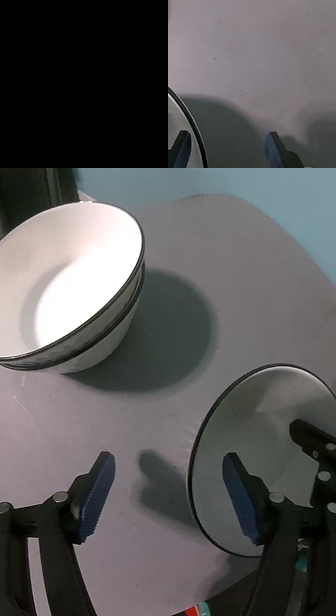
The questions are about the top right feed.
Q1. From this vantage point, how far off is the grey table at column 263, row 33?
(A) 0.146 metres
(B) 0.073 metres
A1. (A)

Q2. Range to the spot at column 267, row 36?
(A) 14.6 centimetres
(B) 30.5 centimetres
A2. (A)

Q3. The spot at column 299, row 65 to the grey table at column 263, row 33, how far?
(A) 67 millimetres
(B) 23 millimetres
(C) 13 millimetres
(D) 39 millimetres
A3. (D)

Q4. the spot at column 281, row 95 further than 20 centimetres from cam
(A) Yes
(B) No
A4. (B)

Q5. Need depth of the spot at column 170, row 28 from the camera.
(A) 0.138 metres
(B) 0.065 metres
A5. (A)

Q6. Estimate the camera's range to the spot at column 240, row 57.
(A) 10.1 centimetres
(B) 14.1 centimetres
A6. (B)

